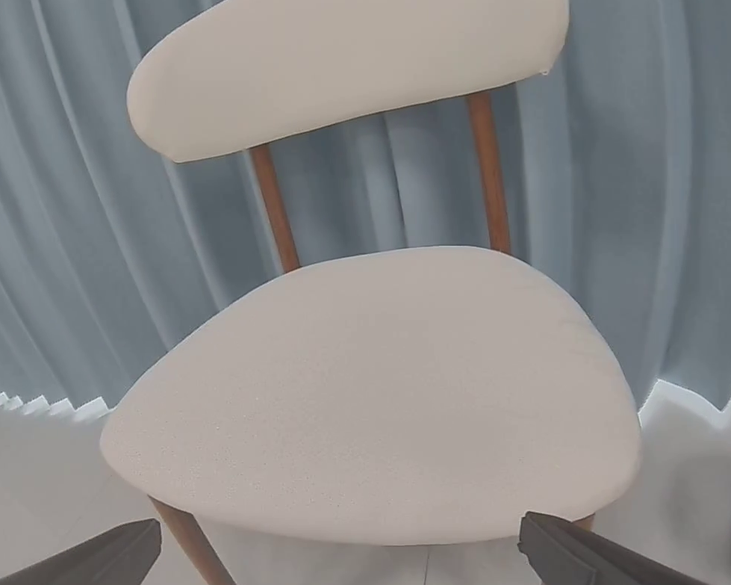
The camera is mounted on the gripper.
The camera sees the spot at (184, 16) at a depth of 50.2 centimeters.
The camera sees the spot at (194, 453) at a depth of 23.4 centimeters.
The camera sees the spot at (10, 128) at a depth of 61.0 centimeters.
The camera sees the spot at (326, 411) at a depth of 24.7 centimeters.
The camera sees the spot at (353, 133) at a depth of 53.4 centimeters.
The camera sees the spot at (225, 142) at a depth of 44.1 centimeters.
